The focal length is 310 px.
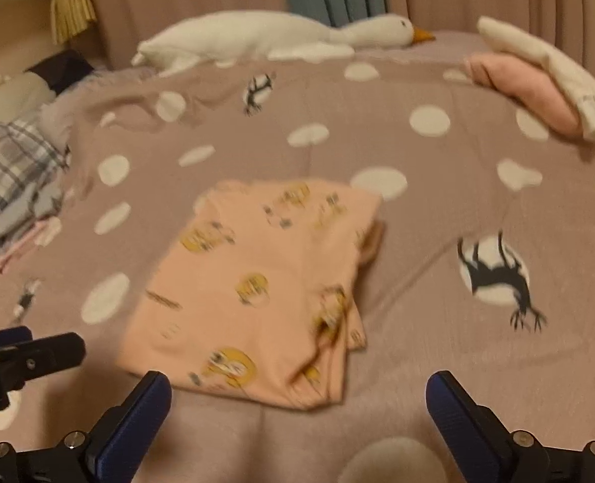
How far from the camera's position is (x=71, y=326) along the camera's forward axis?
0.267m

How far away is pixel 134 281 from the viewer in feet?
0.979

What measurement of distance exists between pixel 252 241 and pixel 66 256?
1.086 feet

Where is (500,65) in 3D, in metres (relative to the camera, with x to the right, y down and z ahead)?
(0.331, -0.312, 0.380)

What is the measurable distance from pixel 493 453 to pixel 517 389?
0.139 m

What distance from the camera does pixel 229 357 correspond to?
181 mm

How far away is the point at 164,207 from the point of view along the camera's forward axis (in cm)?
40.8

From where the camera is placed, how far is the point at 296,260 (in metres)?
0.242

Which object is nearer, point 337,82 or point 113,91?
point 337,82

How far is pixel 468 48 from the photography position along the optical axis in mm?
721

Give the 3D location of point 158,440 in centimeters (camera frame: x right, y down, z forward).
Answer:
(-9.7, 13.2, 16.5)

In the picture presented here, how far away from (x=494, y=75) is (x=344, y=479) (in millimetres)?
584

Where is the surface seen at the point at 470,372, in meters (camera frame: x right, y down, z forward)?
(0.113, 0.081, 0.166)

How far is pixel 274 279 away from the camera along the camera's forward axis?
0.228 m

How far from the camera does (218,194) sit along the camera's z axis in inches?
13.11

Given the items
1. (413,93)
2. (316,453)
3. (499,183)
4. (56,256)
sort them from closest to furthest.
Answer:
(316,453) → (499,183) → (56,256) → (413,93)

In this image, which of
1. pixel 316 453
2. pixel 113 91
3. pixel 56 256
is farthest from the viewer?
pixel 113 91

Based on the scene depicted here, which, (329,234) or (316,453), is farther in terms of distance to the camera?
(329,234)

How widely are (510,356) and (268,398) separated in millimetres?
166

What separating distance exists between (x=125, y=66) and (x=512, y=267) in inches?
70.31

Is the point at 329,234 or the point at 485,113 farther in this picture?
the point at 485,113

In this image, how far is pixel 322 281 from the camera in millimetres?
201

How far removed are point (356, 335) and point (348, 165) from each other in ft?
0.847
